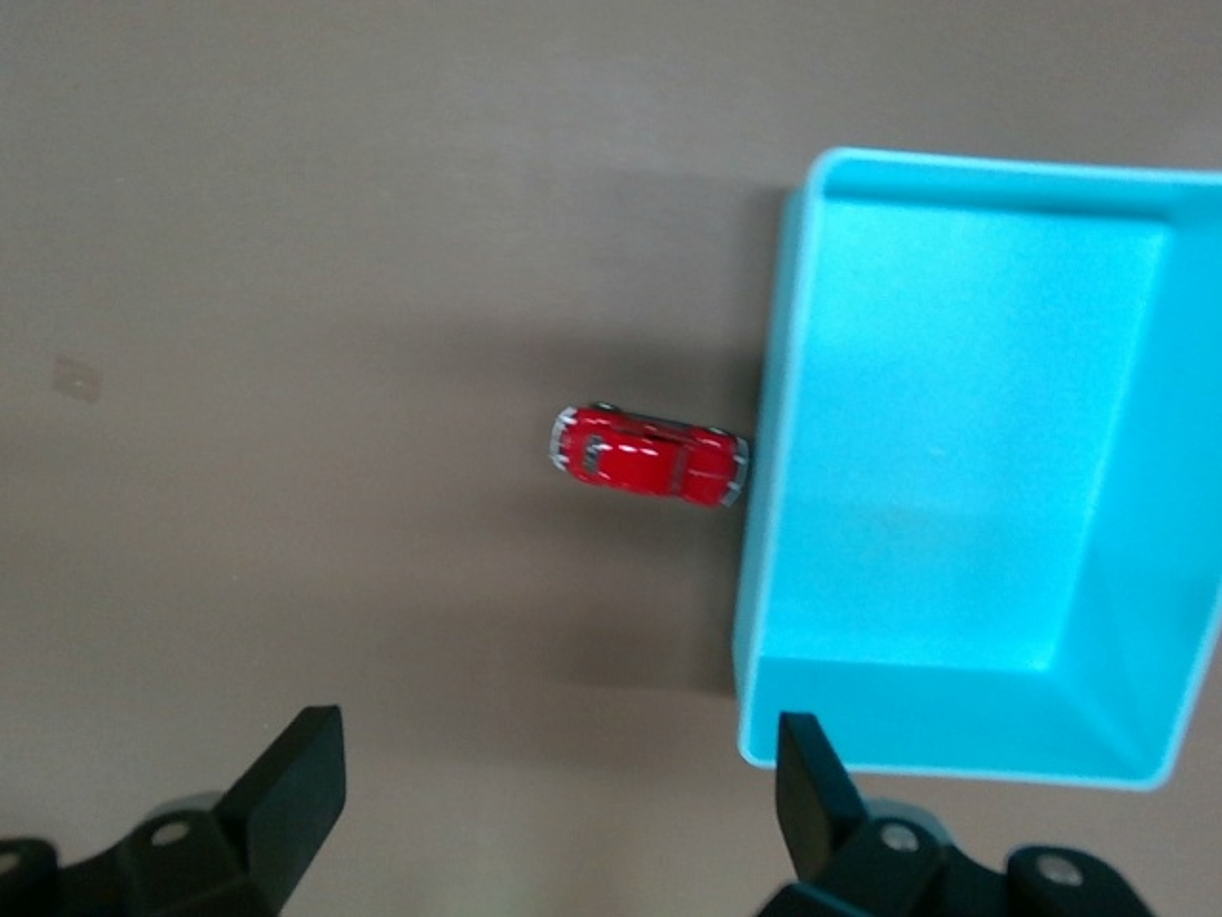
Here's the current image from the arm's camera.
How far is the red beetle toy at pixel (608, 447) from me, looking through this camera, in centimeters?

around 42 centimeters

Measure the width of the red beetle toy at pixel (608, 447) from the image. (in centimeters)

around 5 centimeters

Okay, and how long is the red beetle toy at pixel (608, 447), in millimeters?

around 117 millimeters

